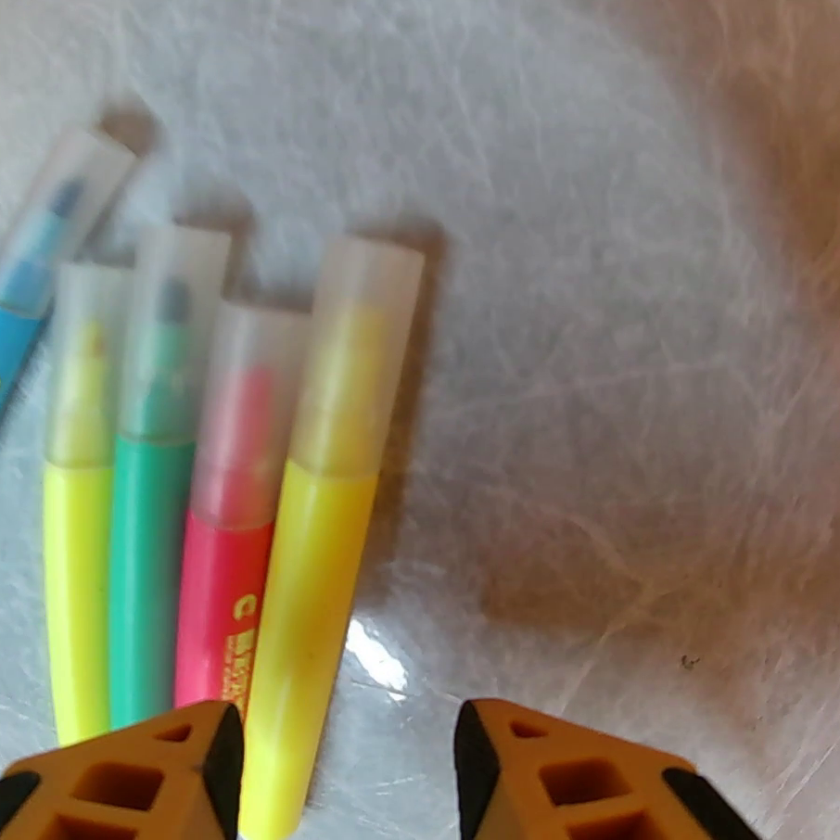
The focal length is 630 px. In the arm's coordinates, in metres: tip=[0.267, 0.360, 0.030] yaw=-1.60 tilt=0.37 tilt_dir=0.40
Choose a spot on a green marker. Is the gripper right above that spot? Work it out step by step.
Green marker: pixel (181, 261)
Going straight down, the gripper lands at: (363, 640)
Gap right in the picture ≈ -0.031 m
Gap up in the picture ≈ 0.070 m
Picture right, in the arm's axes = (cos(yaw), sin(yaw)) = (cos(-1.60), sin(-1.60)) = (-0.029, -1.000)
Picture up, in the arm's axes = (-sin(yaw), cos(yaw)) = (1.000, -0.029)
Move = gap right × picture right + gap up × picture up = -0.031 × (-0.029, -1.000) + 0.070 × (1.000, -0.029) = (0.071, 0.029) m
Goal = tip + move = (0.267, 0.360) + (0.071, 0.029) = (0.338, 0.389) m
Distance to move = √(0.071² + 0.029²) = 0.077 m
Lined up (within 0.02 m)? 0.077 ≥ 0.02, so no
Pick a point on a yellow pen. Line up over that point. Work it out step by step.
Yellow pen: pixel (366, 294)
Going straight down, the gripper lands at: (363, 640)
Gap right in the picture ≈ 0.001 m
Gap up in the picture ≈ 0.064 m
Picture right, in the arm's axes = (cos(yaw), sin(yaw)) = (cos(-1.60), sin(-1.60)) = (-0.029, -1.000)
Picture up, in the arm's axes = (-sin(yaw), cos(yaw)) = (1.000, -0.029)
Move = gap right × picture right + gap up × picture up = 0.001 × (-0.029, -1.000) + 0.064 × (1.000, -0.029) = (0.064, -0.003) m
Goal = tip + move = (0.267, 0.360) + (0.064, -0.003) = (0.331, 0.357) m
Distance to move = √(0.064² + (-0.003)²) = 0.064 m
Already lined up (within 0.02 m)? 0.064 ≥ 0.02, so no
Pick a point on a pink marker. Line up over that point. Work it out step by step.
Pink marker: pixel (255, 373)
Going straight down, the gripper lands at: (363, 640)
Gap right in the picture ≈ -0.017 m
Gap up in the picture ≈ 0.052 m
Picture right, in the arm's axes = (cos(yaw), sin(yaw)) = (cos(-1.60), sin(-1.60)) = (-0.029, -1.000)
Picture up, in the arm's axes = (-sin(yaw), cos(yaw)) = (1.000, -0.029)
Move = gap right × picture right + gap up × picture up = -0.017 × (-0.029, -1.000) + 0.052 × (1.000, -0.029) = (0.052, 0.015) m
Goal = tip + move = (0.267, 0.360) + (0.052, 0.015) = (0.319, 0.375) m
Distance to move = √(0.052² + 0.015²) = 0.054 m
Already lined up (within 0.02 m)? 0.054 ≥ 0.02, so no
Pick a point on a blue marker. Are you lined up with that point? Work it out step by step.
Blue marker: pixel (86, 169)
Going straight down, the gripper lands at: (363, 640)
Gap right in the picture ≈ -0.050 m
Gap up in the picture ≈ 0.090 m
Picture right, in the arm's axes = (cos(yaw), sin(yaw)) = (cos(-1.60), sin(-1.60)) = (-0.029, -1.000)
Picture up, in the arm's axes = (-sin(yaw), cos(yaw)) = (1.000, -0.029)
Move = gap right × picture right + gap up × picture up = -0.050 × (-0.029, -1.000) + 0.090 × (1.000, -0.029) = (0.091, 0.047) m
Goal = tip + move = (0.267, 0.360) + (0.091, 0.047) = (0.358, 0.407) m
Distance to move = √(0.091² + 0.047²) = 0.102 m
Lined up (within 0.02 m)? 0.102 ≥ 0.02, so no
